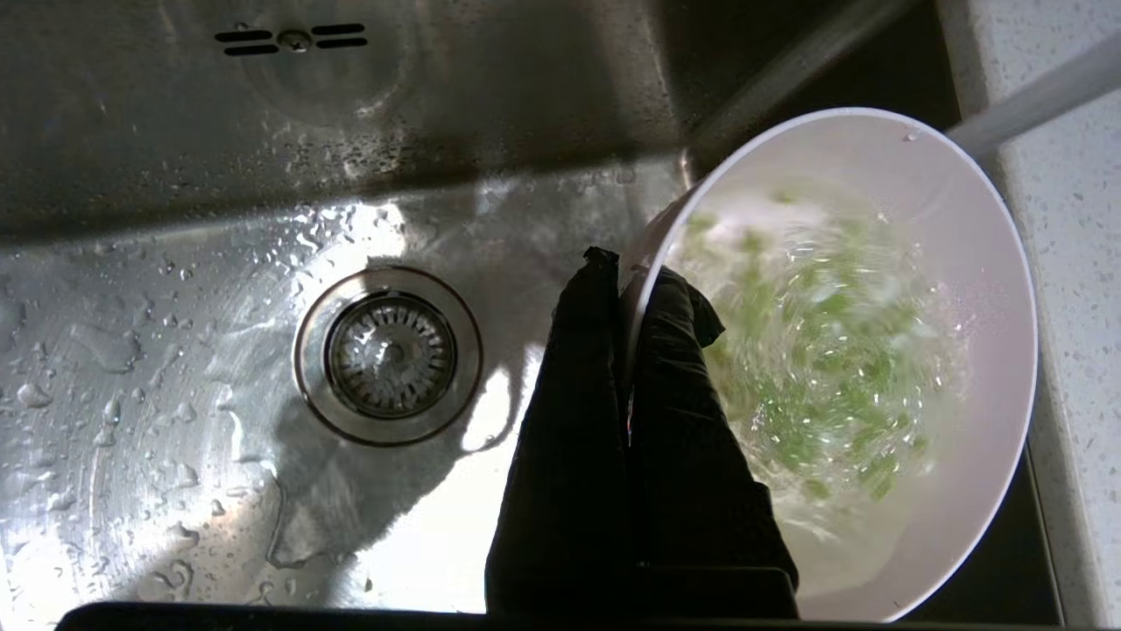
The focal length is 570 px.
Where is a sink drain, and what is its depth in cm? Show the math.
Pixel: (387, 340)
Opposite edges: (295, 356), (481, 356)
Apparent size = 481 - 295 = 186 px
Actual size ~ 11.8 cm
Depth = focal length * actual size / apparent size = 570 * 11.8 / 186 = 36.2 cm
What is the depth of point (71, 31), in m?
0.175
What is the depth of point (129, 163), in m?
0.262
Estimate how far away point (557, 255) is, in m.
0.392
